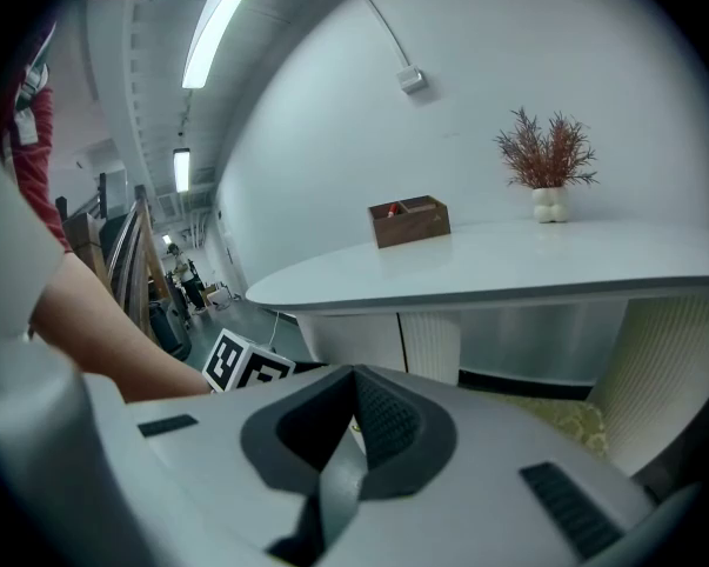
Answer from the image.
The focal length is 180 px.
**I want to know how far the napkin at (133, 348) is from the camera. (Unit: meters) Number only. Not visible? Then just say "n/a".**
n/a

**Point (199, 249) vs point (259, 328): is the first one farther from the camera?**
Yes

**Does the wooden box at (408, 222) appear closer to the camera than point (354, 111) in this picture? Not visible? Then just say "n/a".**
Yes

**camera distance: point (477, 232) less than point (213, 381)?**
No

